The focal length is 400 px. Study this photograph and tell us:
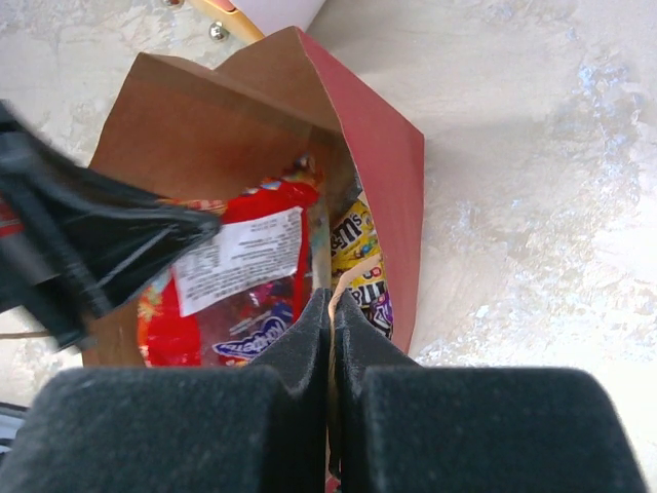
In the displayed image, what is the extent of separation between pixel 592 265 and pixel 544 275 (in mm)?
45

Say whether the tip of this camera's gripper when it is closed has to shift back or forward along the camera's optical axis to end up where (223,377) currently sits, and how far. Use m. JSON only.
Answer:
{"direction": "back", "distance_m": 0.115}

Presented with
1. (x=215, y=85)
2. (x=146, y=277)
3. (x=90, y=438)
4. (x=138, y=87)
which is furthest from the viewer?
(x=215, y=85)

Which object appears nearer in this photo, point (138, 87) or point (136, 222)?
point (136, 222)

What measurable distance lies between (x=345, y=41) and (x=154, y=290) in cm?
36.6

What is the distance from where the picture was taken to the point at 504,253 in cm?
42.0

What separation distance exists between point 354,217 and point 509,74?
0.219 meters

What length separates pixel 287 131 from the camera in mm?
363

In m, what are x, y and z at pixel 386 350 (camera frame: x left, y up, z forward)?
(-0.011, -0.021, 0.088)

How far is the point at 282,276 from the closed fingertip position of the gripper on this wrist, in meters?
0.185

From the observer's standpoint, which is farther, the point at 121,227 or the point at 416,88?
the point at 416,88

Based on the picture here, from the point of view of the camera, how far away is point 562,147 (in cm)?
40.2

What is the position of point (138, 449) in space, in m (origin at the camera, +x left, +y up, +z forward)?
(0.015, -0.015, 0.031)

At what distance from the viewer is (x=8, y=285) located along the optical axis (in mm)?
156

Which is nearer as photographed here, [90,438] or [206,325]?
[90,438]

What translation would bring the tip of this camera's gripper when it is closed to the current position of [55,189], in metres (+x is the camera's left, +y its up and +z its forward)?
(0.110, 0.041, 0.009)

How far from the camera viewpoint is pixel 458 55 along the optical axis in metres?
0.433

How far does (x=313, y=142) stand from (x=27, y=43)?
1.920ft

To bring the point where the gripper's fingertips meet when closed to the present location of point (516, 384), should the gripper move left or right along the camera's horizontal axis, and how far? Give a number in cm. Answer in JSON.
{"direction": "right", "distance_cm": 1.6}

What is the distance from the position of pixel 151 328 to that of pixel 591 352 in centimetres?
40.3

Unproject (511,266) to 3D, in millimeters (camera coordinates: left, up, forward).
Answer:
(-184, -15, 418)

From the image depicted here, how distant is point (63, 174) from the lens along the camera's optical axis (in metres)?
0.169

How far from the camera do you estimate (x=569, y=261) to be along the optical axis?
40.1 centimetres

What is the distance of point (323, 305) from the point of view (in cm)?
12.2

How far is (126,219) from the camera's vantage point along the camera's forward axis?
0.638ft

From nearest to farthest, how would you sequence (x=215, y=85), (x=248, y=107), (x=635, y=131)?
1. (x=215, y=85)
2. (x=248, y=107)
3. (x=635, y=131)

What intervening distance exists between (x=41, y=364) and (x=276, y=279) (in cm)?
55.7
